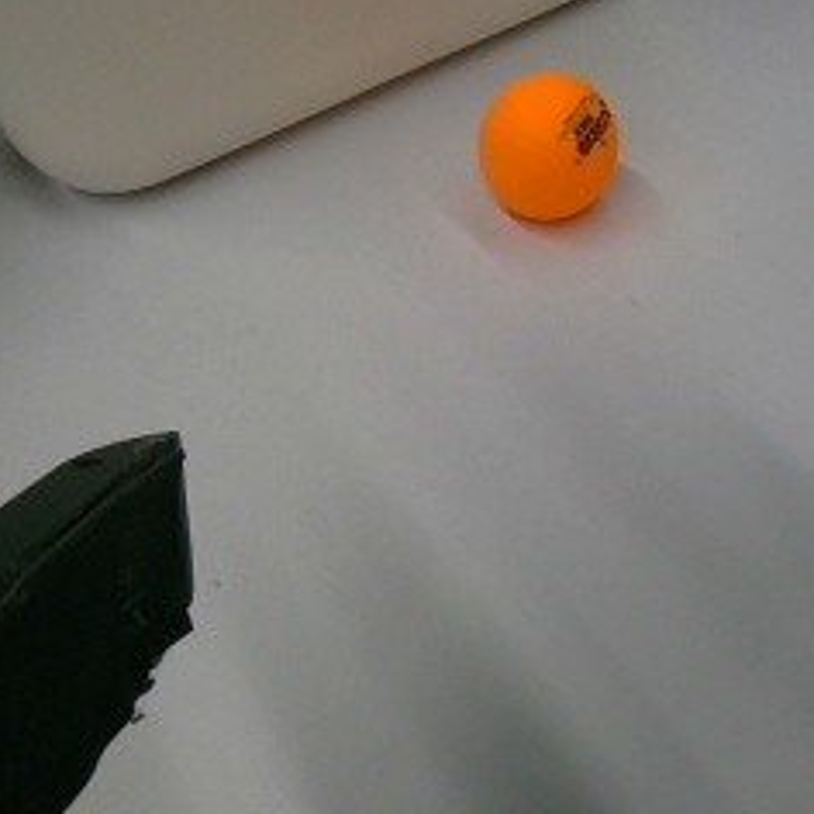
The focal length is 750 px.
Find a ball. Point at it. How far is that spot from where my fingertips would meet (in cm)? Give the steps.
Where the fingertips would meet: at (537, 443), depth ≈ 11.2 cm
Ball: at (546, 129), depth ≈ 19.9 cm
Forward = object depth − fingertip depth = 19.9 − 11.2 = 8.7 cm
Right of the fingertips ≈ 0.9 cm
Down from the fingertips ≈ -7.8 cm
Distance = √(forward² + right² + down²) = √(8.7² + 0.9² + (-7.8)²) = 11.7 cm
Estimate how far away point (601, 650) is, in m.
0.151
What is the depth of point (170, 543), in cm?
7.1
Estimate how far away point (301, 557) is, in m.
0.167
